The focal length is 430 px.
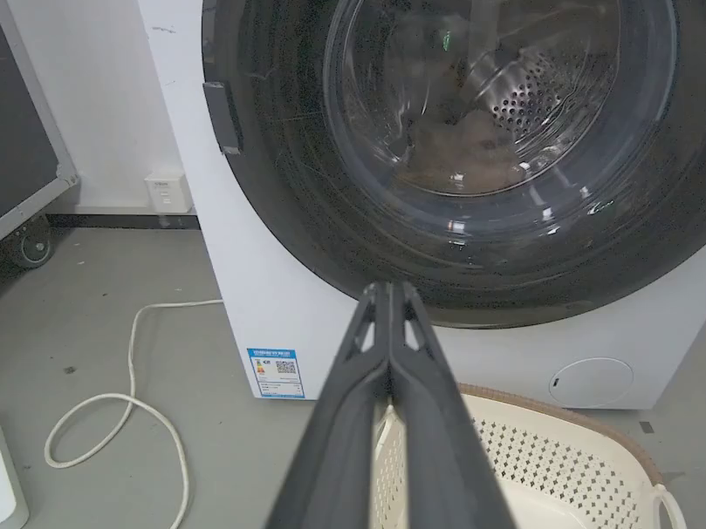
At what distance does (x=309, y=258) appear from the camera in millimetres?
462

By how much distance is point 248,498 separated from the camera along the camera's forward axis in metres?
0.577

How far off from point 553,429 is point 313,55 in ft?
1.568

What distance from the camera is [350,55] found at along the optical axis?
0.392m

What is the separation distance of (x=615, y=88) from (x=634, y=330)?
11.83 inches

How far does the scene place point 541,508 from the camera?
52.0 cm

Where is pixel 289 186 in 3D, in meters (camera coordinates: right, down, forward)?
(-0.062, -0.075, 0.423)

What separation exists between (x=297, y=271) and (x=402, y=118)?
21.3cm

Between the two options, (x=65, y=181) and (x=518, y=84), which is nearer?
(x=518, y=84)

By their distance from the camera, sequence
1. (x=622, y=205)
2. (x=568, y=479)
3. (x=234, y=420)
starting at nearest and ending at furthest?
(x=622, y=205)
(x=568, y=479)
(x=234, y=420)

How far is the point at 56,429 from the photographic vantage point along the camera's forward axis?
2.289 ft

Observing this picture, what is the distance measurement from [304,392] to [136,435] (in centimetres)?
26.8

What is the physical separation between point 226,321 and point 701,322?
2.584 feet

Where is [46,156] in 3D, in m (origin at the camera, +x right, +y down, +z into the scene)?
(-0.717, -0.254, 1.049)

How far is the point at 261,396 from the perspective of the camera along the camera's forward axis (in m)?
0.669

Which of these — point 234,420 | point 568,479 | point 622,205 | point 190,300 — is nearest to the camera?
point 622,205

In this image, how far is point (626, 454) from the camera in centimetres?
42.9

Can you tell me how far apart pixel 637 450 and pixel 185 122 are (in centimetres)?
56.9

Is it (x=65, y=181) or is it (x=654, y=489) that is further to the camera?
(x=65, y=181)

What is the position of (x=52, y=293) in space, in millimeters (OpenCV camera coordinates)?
(-672, 65, 1004)

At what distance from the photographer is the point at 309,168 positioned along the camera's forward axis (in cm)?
41.9

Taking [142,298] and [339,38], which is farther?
[142,298]

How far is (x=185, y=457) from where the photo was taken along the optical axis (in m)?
0.637
